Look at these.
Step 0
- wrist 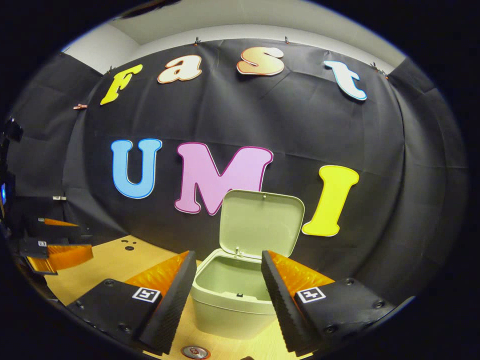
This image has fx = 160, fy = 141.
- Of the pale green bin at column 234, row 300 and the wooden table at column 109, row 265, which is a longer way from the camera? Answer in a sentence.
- It would be the wooden table.
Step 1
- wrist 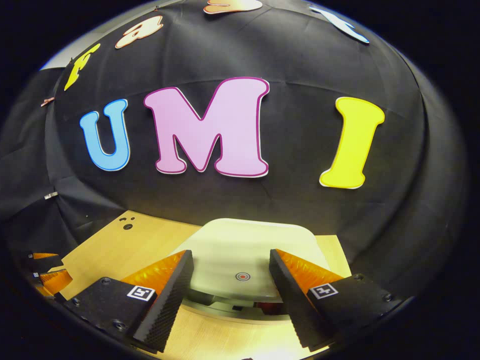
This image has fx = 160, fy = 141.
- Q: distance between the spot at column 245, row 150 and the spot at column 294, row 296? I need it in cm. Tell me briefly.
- ~36.4 cm
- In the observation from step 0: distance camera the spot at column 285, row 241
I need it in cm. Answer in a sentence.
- The depth is 33.8 cm.
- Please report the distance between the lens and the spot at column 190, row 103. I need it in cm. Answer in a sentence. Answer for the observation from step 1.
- It's roughly 34.9 cm from the lens.
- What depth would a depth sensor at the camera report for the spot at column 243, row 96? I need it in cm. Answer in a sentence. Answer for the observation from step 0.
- The camera is 51.1 cm from the spot at column 243, row 96.
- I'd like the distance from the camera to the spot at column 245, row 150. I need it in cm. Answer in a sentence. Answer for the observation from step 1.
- I'd estimate 39.5 cm.
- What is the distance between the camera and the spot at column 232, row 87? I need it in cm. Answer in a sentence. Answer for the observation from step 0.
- The spot at column 232, row 87 sits about 51.4 cm away.
